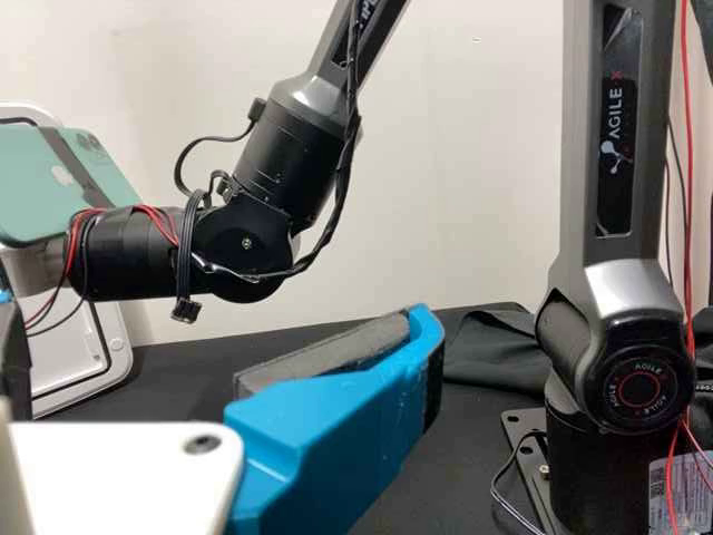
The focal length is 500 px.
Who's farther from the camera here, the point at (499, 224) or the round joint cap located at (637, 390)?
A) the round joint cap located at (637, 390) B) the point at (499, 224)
B
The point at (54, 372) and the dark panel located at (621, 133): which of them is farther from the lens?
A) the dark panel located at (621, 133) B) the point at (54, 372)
B
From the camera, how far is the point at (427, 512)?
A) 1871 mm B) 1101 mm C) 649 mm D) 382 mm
D
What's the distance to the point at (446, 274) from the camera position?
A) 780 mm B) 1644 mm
A
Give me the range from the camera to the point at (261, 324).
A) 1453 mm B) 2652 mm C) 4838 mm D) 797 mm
D
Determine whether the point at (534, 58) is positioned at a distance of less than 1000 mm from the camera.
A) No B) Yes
B
